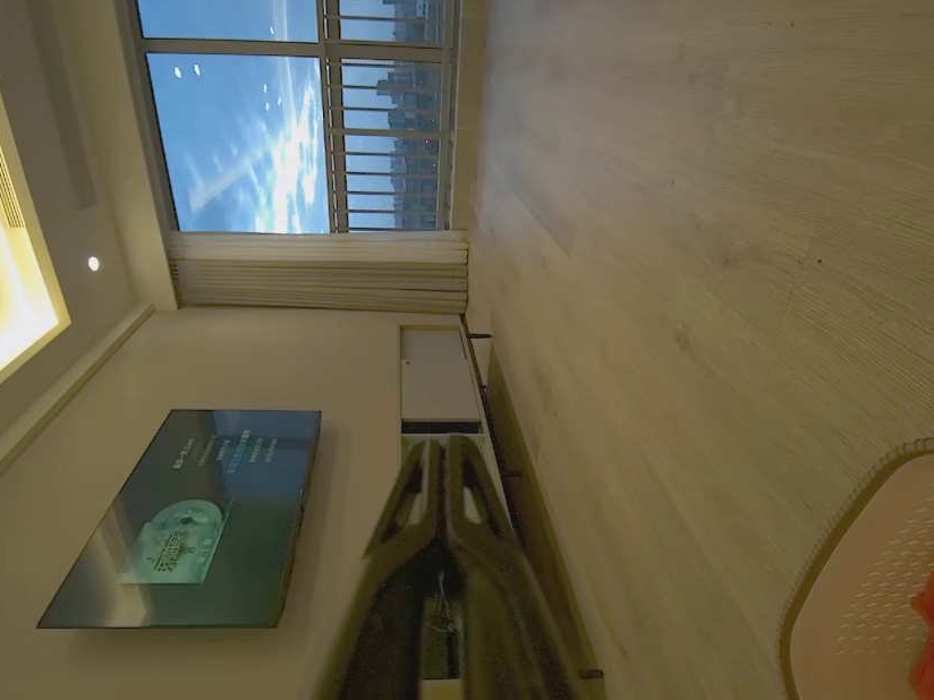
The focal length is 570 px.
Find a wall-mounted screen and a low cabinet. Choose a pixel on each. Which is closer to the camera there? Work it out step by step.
Wall-mounted screen: at (190, 518), depth ≈ 211.1 cm
Low cabinet: at (435, 377), depth ≈ 250.3 cm
Compare the depths: 211.1 < 250.3
Closer to the camera: wall-mounted screen
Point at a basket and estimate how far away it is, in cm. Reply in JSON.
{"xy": [871, 546], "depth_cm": 46.0}
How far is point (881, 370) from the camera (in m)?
0.59
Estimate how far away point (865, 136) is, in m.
0.60
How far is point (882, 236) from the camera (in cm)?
58.2
